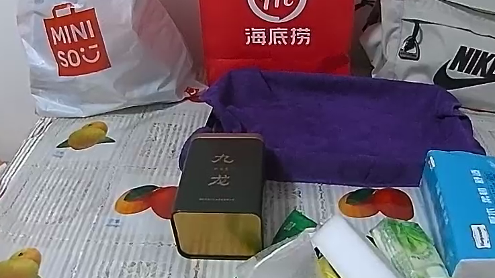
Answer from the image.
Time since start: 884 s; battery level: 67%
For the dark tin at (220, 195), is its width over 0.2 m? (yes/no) No.
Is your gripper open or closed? It looks open.
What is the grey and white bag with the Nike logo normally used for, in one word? Carrying
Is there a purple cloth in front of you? Yes, there is.
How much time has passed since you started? 884 seconds have passed since I started.
